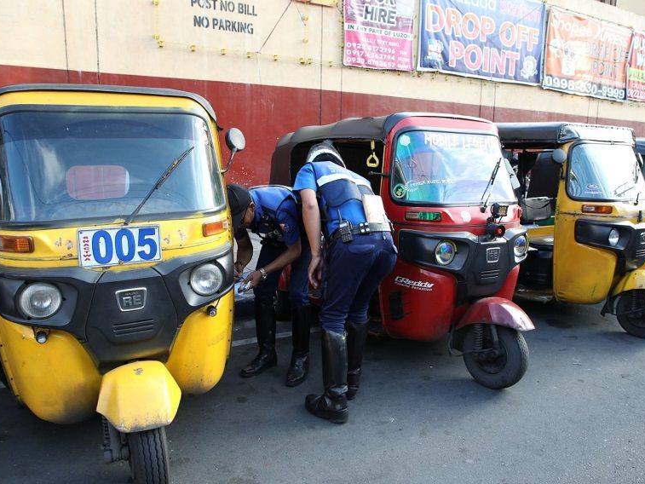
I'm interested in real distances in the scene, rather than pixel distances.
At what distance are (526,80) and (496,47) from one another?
1521 mm

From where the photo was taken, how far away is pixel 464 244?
12.3ft

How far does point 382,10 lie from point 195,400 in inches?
402

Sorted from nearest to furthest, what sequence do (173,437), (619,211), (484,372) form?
(173,437) < (484,372) < (619,211)

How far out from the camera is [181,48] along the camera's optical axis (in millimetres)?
9459

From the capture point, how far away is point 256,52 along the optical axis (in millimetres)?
10201

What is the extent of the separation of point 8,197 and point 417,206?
272 cm

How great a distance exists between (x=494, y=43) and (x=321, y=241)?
1192 centimetres

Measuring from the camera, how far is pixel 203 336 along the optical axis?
2.86 metres

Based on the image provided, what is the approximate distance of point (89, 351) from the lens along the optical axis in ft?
8.40

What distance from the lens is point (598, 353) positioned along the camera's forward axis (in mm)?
4500

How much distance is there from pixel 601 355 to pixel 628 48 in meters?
15.3

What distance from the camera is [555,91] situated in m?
14.5

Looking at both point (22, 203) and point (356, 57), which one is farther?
point (356, 57)

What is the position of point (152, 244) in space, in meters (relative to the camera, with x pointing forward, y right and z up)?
(2.68, -0.91, -0.02)

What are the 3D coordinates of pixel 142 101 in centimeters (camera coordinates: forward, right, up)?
(295, -105, 82)

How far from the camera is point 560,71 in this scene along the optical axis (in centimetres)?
1448

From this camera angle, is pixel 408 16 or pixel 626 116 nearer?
pixel 408 16

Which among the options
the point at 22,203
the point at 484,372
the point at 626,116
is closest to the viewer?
the point at 22,203

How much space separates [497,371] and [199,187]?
2532 mm

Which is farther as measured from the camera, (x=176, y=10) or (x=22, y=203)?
(x=176, y=10)

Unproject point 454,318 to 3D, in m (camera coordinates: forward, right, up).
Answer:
(3.96, 1.06, -0.61)

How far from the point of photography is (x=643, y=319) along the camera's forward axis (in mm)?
4867
